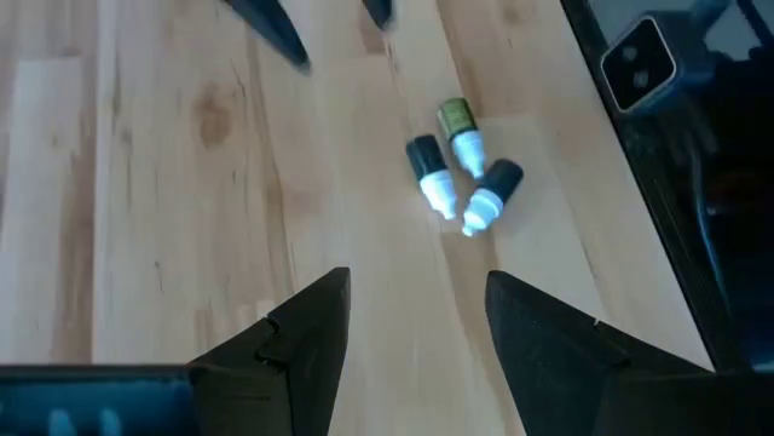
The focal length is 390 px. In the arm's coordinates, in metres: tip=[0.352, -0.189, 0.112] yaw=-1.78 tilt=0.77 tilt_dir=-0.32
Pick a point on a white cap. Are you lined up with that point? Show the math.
White cap: at (437, 183)
Where the gripper would land if lowered straight down: (389, 338)
Gap right in the picture ≈ 0.024 m
Gap up in the picture ≈ 0.080 m
Picture right, in the arm's axes = (cos(yaw), sin(yaw)) = (cos(-1.78), sin(-1.78)) = (-0.208, -0.978)
Picture up, in the arm's axes = (-sin(yaw), cos(yaw)) = (0.978, -0.208)
Move = gap right · picture right + gap up · picture up = 0.024 · (-0.208, -0.978) + 0.080 · (0.978, -0.208) = (0.073, -0.040) m
New position = tip + move = (0.352, -0.189) + (0.073, -0.040) = (0.425, -0.229) m
Length of the move = √(0.073² + (-0.040)²) = 0.083 m
Lined up (within 0.02 m)? 0.083 ≥ 0.02, so no
